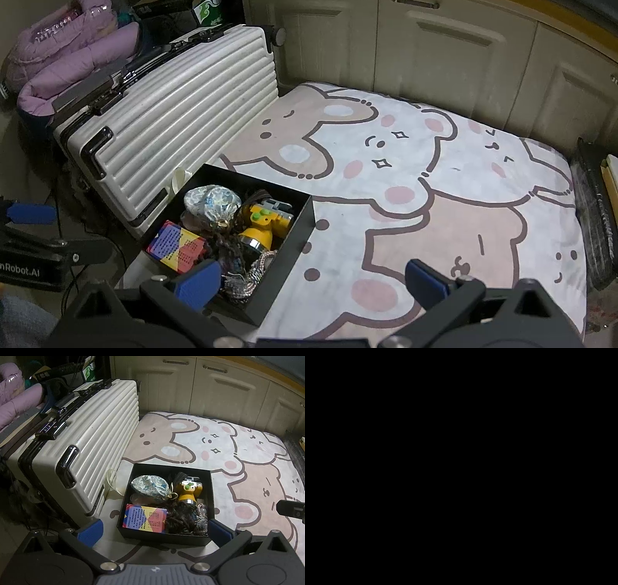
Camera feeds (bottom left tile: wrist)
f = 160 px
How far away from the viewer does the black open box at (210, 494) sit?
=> approximately 0.357 meters
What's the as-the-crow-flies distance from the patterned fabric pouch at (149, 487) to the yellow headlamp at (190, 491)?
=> approximately 0.094 meters
